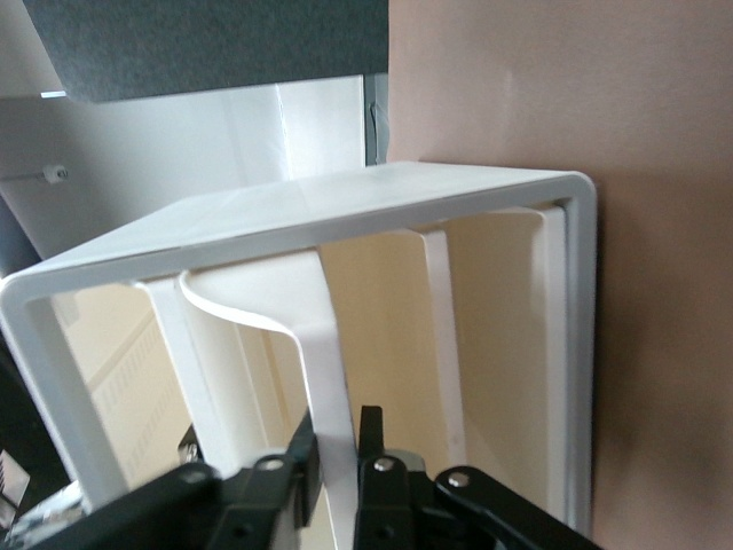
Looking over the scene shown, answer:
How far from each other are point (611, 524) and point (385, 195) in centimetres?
25.0

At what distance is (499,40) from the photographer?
0.315m

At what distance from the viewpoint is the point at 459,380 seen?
0.257 meters

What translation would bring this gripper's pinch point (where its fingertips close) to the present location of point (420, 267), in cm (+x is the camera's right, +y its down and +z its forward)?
(3.8, -6.9, 7.9)

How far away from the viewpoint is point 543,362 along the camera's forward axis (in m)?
0.276

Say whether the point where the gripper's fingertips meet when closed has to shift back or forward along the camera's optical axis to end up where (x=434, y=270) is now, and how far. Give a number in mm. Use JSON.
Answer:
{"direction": "forward", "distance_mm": 70}

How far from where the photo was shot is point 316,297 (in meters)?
0.160

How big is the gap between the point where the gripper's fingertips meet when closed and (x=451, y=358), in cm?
10.5

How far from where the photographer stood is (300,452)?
0.419ft

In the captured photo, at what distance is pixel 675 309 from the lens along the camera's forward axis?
0.203m

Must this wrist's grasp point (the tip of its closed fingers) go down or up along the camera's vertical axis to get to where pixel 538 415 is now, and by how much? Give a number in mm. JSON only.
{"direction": "down", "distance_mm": 28}

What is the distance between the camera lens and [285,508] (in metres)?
0.096

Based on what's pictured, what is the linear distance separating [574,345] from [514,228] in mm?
77

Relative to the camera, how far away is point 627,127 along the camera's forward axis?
0.213 m

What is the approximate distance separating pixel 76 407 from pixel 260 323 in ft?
0.455

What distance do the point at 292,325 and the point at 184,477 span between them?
0.051 m

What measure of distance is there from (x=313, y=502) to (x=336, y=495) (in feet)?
0.039

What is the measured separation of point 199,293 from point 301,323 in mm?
61

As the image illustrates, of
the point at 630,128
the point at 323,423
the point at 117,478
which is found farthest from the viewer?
the point at 117,478

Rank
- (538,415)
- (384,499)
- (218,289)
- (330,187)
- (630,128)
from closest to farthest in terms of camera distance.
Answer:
(384,499)
(218,289)
(630,128)
(538,415)
(330,187)

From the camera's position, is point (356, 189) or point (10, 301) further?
point (356, 189)

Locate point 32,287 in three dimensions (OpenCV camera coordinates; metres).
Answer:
(-0.150, 0.003, 0.196)

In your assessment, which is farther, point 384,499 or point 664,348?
point 664,348

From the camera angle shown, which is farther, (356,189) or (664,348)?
(356,189)

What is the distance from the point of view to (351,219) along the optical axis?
0.209m

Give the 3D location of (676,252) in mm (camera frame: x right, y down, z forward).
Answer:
(137, -12, 197)

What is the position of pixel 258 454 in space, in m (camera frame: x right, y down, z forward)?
(-0.063, 0.098, 0.249)
